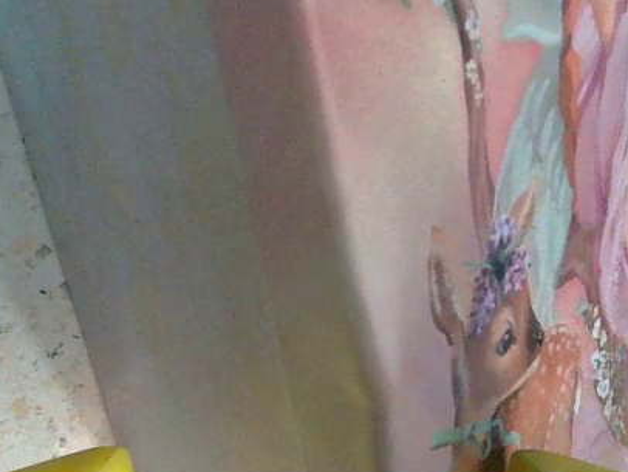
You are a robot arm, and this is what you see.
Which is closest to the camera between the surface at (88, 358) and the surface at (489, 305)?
the surface at (489, 305)
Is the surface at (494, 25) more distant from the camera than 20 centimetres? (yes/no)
no
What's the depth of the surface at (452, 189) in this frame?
7.5 centimetres
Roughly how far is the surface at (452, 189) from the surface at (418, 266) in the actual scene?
1.1 centimetres
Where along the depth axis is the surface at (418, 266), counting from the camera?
7.1 centimetres
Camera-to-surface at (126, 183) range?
9.2 centimetres
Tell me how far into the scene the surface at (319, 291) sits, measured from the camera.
6.7 centimetres
